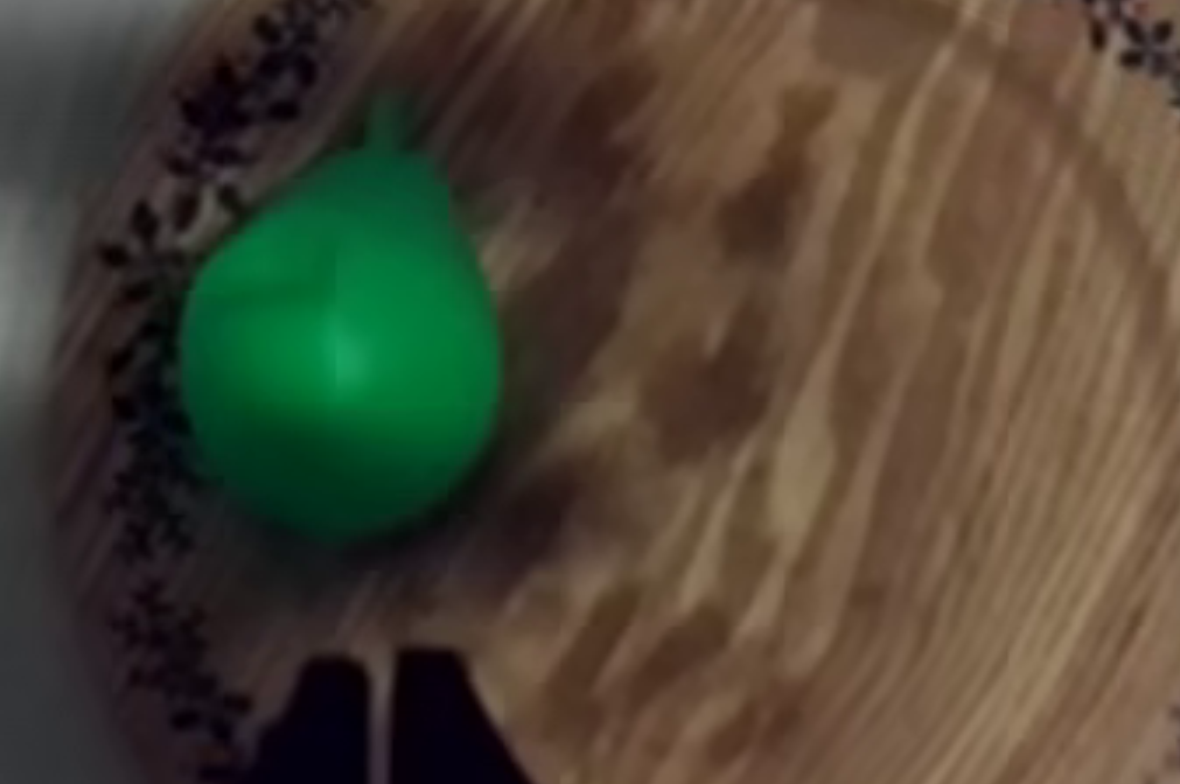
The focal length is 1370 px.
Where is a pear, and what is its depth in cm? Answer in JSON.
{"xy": [337, 316], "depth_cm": 24.2}
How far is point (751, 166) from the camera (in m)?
0.29
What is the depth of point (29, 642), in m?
0.30
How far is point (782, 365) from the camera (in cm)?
29.5
